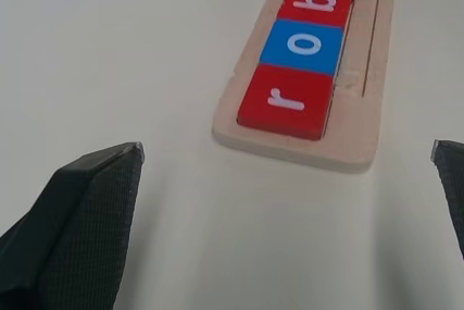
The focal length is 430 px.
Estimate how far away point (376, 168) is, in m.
0.152
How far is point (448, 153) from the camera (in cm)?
9.9
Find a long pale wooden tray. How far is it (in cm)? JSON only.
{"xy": [347, 145], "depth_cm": 15.3}
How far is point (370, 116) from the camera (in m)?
0.161
